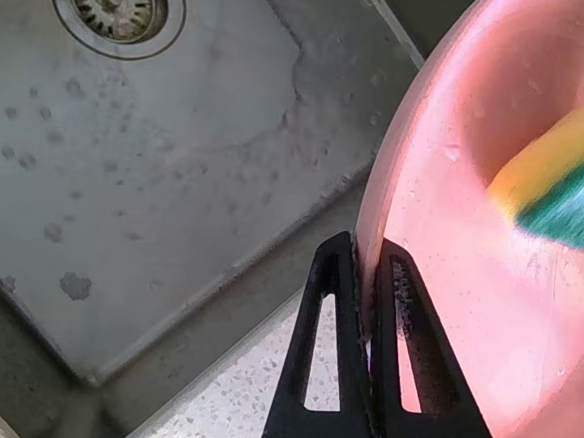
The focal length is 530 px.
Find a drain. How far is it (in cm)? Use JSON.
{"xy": [121, 12], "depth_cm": 48.9}
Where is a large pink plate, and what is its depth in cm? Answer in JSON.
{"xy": [575, 324], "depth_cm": 22.4}
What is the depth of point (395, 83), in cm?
58.8
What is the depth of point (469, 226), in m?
0.180
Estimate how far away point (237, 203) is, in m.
0.508
